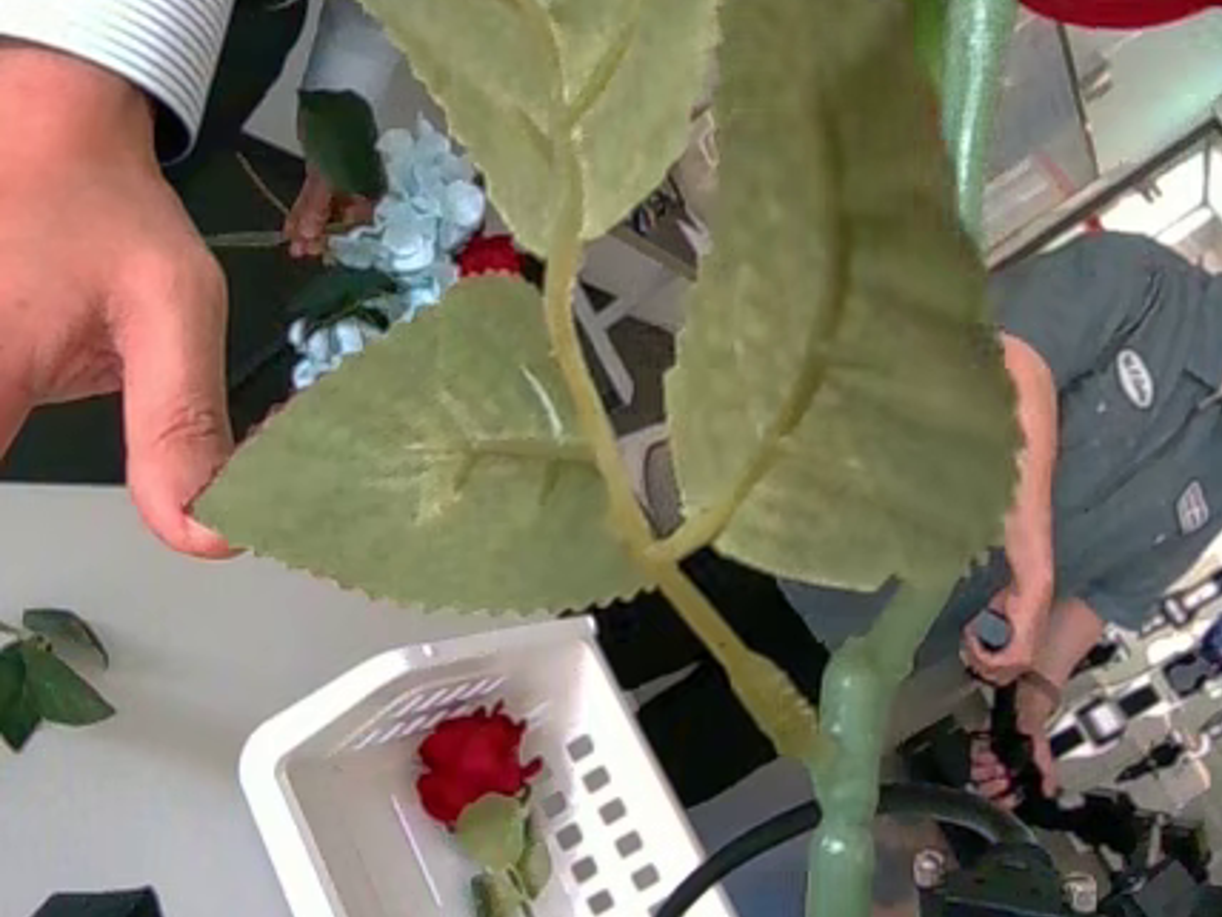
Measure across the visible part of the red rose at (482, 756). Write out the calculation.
Real size ≈ 7.3 cm
Opposite edges: (417, 787), (521, 739)
Size in pixels = √((521 − 417)² + (787 − 739)²) = 115 px
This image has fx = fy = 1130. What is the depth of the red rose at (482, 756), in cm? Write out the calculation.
Distance = focal length × real size ÷ size in pixels = 1130 × 7.3 ÷ 115 = 71.7 cm
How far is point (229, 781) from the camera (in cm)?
63.5
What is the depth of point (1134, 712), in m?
4.344
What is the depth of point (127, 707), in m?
0.605
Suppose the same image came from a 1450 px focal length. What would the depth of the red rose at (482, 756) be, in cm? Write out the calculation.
Distance = focal length × real size ÷ size in pixels = 1450 × 7.3 ÷ 115 = 92.0 cm
